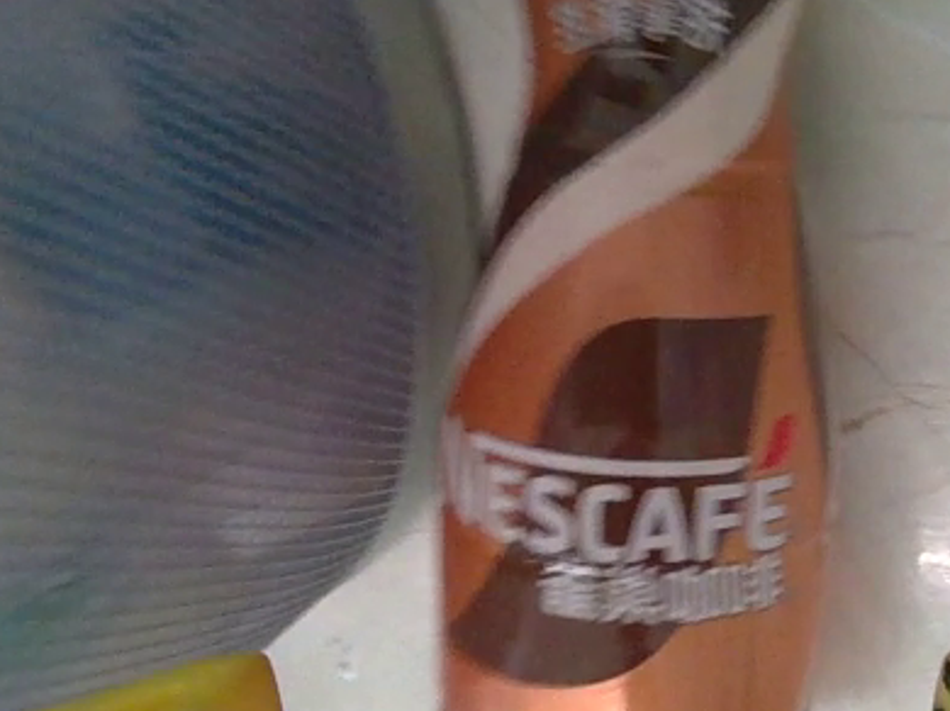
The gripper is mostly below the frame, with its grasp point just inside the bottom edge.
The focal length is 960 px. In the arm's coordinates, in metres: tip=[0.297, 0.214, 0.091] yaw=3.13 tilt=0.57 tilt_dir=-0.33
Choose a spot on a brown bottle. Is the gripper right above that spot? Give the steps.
Brown bottle: pixel (639, 439)
Where the gripper would land: (724, 574)
Gap right in the image ≈ -0.009 m
Gap up in the image ≈ 0.017 m
Image right, in the arm's axes = (cos(yaw), sin(yaw)) = (cos(3.13), sin(3.13)) = (-1.000, 0.012)
Image up, in the arm's axes = (-sin(yaw), cos(yaw)) = (-0.012, -1.000)
Move = gap right · image right + gap up · image up = -0.009 · (-1.000, 0.012) + 0.017 · (-0.012, -1.000) = (0.009, -0.017) m
Target = tip + move = (0.297, 0.214) + (0.009, -0.017) = (0.306, 0.197) m
Distance to move = √(0.009² + (-0.017)²) = 0.019 m
Lined up (within 0.02 m)? 0.019 < 0.02, so yes
